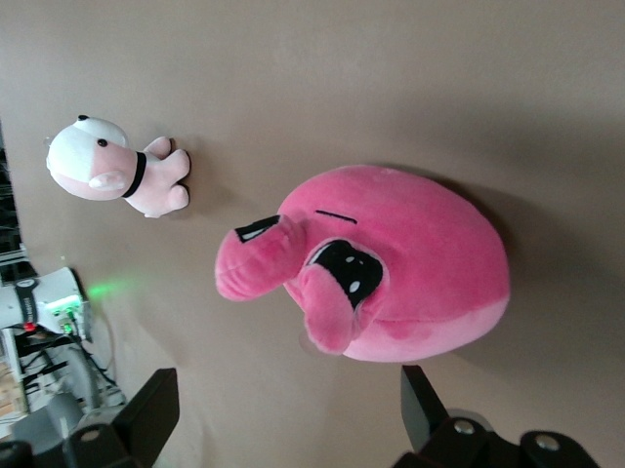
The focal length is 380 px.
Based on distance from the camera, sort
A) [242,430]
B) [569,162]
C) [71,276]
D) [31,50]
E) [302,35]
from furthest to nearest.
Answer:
[71,276]
[31,50]
[242,430]
[302,35]
[569,162]

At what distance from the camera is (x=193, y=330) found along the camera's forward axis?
69.5 centimetres

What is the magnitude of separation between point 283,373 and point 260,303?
105 mm

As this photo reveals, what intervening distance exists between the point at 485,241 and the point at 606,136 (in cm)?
10.2

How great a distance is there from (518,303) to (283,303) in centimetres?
28.9

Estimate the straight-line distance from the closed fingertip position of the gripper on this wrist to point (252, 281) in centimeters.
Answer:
7.0

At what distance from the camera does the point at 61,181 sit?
501mm

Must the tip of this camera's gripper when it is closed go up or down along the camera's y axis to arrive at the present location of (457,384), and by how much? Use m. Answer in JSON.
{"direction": "down", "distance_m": 0.082}

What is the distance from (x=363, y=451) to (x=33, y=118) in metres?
1.26

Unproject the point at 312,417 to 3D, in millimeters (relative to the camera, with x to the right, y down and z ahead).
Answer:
(-3, 249, 513)

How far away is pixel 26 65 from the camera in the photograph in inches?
41.11

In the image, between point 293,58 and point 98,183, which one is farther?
point 98,183

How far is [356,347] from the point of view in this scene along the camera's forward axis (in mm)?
251

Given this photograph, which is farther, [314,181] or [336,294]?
[314,181]

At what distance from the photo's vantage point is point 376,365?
418 millimetres

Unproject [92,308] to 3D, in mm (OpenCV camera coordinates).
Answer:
(-657, 216, 1106)

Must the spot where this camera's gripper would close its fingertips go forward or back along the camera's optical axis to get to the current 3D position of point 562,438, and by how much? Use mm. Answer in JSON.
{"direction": "back", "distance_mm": 69}

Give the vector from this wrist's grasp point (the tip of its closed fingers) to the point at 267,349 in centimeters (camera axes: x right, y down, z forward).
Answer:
(-5.9, 10.7, 38.7)

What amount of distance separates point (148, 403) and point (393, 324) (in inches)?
5.68

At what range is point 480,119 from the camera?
0.29 metres

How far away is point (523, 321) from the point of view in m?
0.30

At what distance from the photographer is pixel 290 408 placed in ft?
1.78

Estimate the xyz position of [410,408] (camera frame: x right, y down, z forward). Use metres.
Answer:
(0.034, 0.062, 0.135)

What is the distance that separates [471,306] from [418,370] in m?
0.11

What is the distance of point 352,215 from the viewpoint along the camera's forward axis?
9.06 inches

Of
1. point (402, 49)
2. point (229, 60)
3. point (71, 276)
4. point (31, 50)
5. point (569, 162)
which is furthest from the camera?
point (71, 276)

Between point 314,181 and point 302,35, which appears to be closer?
point 314,181
